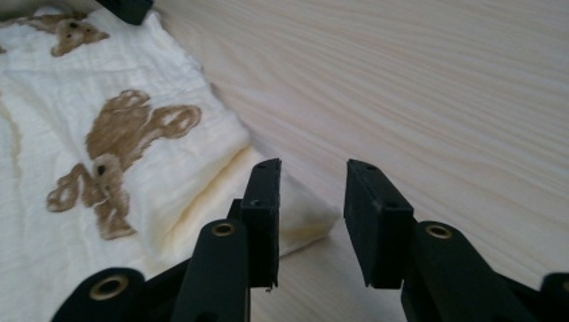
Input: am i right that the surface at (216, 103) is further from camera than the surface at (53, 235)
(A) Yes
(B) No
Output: (A)
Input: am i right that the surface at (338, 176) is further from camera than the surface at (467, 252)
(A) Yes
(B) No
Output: (A)
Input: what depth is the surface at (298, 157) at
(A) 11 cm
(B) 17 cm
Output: (B)
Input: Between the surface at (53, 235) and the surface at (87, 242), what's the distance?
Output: 2 cm
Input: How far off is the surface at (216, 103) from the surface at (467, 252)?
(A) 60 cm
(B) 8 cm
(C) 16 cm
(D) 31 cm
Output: (C)
